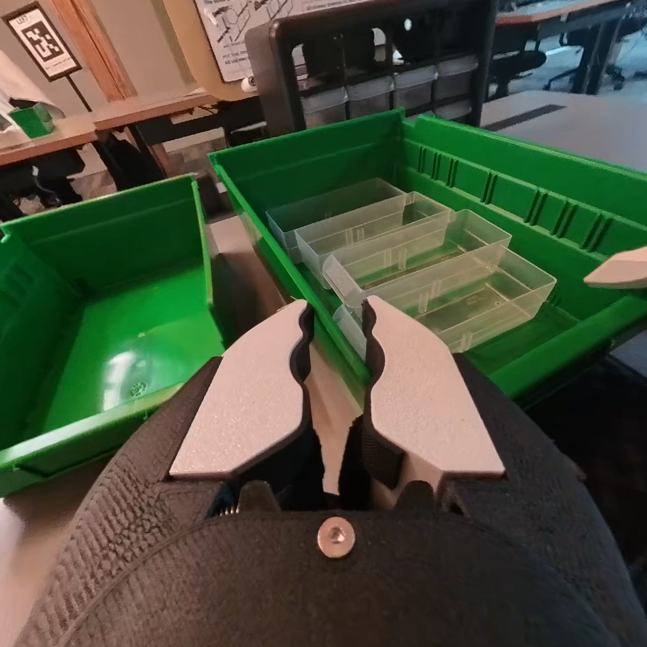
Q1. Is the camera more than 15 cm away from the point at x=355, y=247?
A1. Yep

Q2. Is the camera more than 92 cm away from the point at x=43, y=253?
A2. Nope

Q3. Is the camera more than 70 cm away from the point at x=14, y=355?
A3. Nope

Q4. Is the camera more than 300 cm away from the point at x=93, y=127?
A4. Nope

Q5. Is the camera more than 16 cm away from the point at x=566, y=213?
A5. Yep

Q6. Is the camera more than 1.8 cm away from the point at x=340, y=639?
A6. Yep

